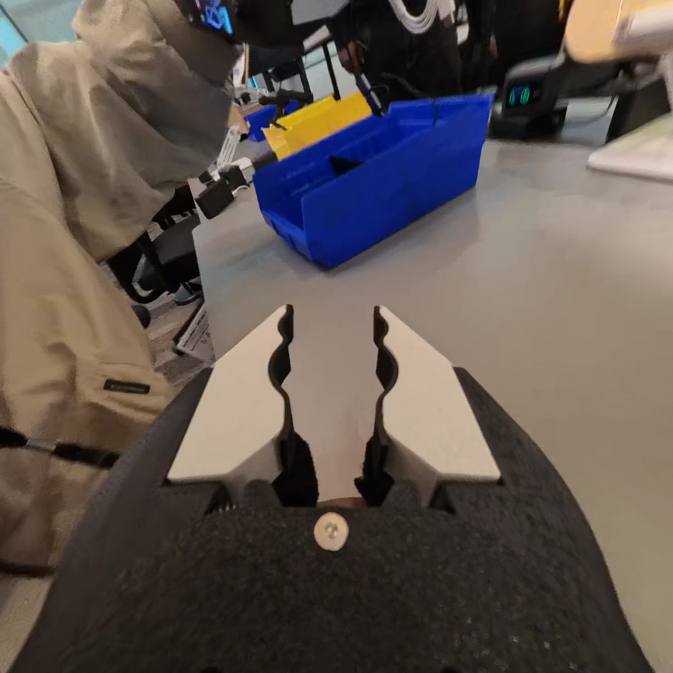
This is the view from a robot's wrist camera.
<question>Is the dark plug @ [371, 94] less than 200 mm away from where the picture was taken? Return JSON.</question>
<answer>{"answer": false}</answer>
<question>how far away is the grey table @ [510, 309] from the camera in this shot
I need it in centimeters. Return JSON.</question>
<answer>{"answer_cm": 25}</answer>
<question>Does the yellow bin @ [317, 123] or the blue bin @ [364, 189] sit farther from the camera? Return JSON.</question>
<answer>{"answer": "yellow bin"}</answer>
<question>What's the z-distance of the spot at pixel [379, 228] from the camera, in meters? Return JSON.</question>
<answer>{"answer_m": 0.38}</answer>
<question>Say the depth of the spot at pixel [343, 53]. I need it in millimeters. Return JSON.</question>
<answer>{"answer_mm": 359}</answer>
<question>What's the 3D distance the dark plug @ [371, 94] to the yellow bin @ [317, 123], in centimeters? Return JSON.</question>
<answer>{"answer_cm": 60}</answer>
